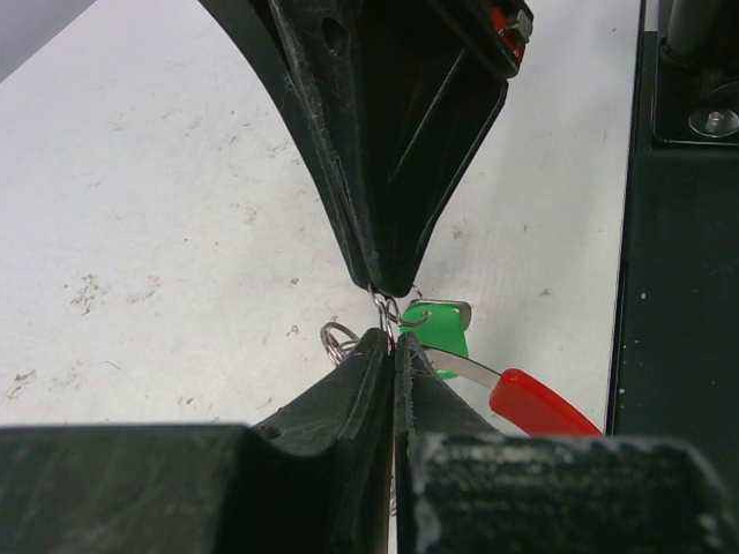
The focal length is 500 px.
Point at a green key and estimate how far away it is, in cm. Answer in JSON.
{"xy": [445, 316], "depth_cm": 16.3}
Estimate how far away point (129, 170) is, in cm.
43.3
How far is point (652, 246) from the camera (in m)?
0.28
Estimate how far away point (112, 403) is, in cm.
29.4
